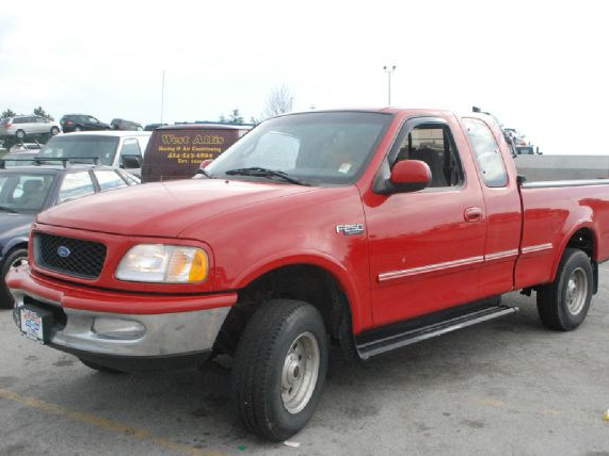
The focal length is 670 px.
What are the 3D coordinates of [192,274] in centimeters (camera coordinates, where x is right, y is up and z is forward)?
(-56, -23, 333)

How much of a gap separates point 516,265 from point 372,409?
1.93m

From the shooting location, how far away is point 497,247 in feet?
16.7

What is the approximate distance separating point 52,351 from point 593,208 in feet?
16.3

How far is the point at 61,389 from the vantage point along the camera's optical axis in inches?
180

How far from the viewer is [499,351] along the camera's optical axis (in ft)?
18.3

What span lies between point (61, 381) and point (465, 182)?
3.24 meters

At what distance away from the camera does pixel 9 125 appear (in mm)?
41723

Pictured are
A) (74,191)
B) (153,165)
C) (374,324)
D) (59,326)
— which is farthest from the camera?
(153,165)

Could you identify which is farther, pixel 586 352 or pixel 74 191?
pixel 74 191

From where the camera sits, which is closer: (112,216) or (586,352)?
(112,216)

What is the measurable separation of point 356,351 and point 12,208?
16.6 feet

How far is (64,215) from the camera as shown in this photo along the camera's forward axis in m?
3.83

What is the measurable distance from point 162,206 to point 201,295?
0.60 metres

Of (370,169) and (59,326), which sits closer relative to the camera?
(59,326)

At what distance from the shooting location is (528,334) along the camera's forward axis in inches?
242

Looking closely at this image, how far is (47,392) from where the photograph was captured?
4.52m

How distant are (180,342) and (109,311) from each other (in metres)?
0.38

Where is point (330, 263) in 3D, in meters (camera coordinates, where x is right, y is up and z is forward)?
(0.15, -0.20, 3.81)

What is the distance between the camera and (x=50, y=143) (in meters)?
13.7

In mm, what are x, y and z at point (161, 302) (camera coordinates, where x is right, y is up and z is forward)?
(-698, -362, 3274)

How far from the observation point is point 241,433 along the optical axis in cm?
384

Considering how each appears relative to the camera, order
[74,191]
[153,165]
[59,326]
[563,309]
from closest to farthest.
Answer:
[59,326], [563,309], [74,191], [153,165]
